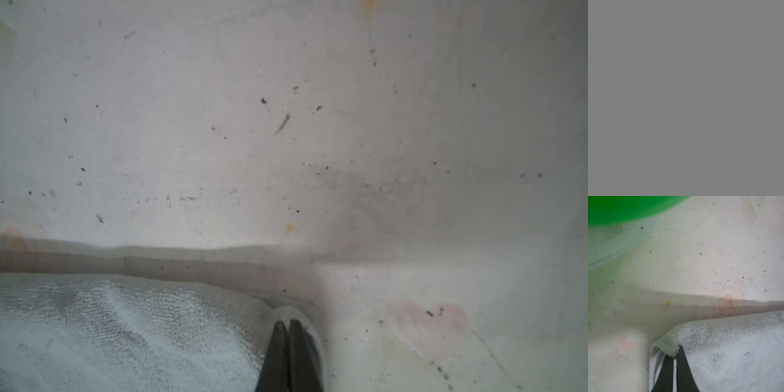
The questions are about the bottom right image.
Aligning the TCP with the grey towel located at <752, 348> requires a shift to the right.
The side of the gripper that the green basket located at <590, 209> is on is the left.
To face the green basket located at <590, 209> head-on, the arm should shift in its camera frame up.
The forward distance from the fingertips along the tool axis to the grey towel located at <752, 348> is 48 millimeters.
